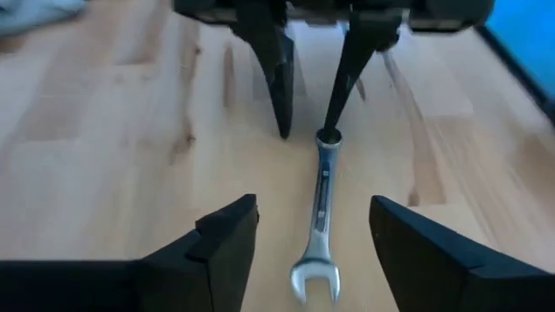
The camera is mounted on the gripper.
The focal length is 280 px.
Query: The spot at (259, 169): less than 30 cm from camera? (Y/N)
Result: Y
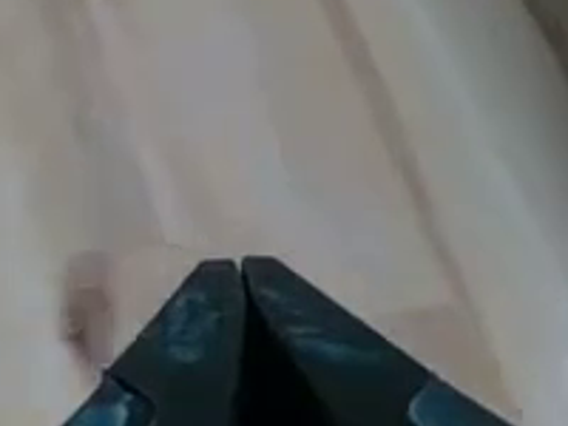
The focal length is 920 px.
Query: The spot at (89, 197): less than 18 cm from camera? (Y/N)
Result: N
